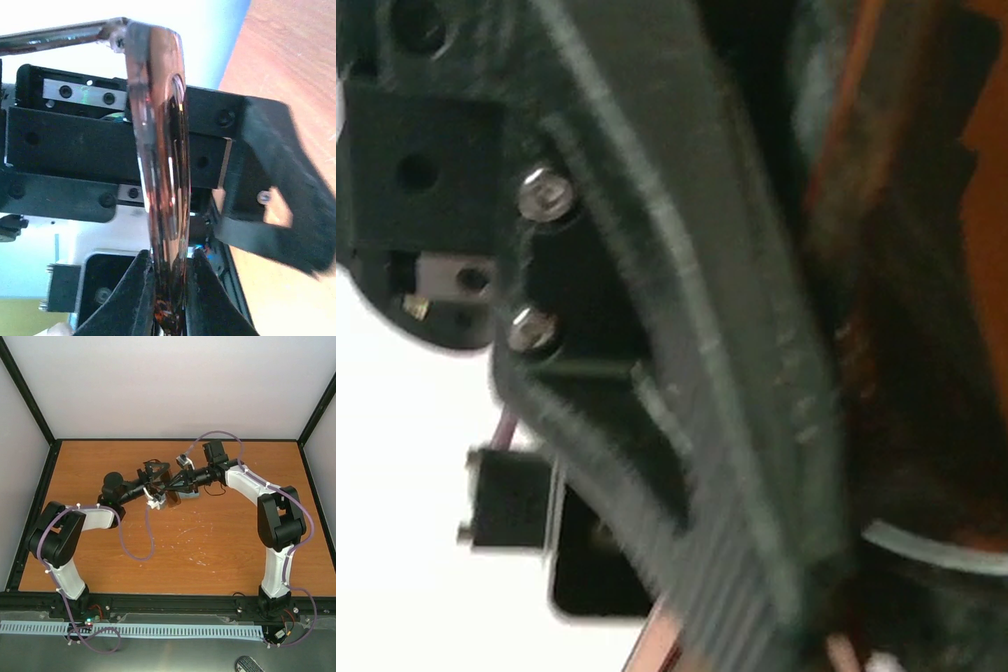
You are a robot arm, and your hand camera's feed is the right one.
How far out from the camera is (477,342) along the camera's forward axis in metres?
0.216

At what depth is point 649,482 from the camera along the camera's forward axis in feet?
0.237

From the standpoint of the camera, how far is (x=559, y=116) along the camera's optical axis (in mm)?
79

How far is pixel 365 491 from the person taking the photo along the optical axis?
1.753 ft

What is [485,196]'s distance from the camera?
0.107 m

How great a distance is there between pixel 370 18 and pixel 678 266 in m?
0.067

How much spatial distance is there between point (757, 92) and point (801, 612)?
2.96 inches

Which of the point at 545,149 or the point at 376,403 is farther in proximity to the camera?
the point at 376,403

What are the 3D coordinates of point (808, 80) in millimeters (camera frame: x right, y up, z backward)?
(17, 32, -91)

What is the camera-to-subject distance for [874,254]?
0.231 feet

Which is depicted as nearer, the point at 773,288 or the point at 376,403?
the point at 773,288

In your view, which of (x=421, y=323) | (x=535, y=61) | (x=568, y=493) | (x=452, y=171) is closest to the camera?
(x=535, y=61)

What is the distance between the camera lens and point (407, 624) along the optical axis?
468 millimetres

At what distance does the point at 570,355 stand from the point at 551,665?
16.82 inches

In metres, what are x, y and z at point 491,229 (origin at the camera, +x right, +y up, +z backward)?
(-0.029, 0.017, -0.110)

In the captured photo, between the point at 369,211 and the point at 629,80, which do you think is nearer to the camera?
the point at 629,80

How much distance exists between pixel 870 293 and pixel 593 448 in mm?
36

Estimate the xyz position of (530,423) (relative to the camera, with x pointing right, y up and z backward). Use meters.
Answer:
(-0.020, -0.012, -0.097)

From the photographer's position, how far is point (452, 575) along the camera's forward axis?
19.46 inches

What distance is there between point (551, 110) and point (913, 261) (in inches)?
1.69

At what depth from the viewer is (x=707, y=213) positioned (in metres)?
0.064

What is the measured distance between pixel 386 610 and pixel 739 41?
1.620ft

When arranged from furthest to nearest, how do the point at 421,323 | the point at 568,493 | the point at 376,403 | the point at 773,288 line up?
the point at 376,403 → the point at 421,323 → the point at 568,493 → the point at 773,288
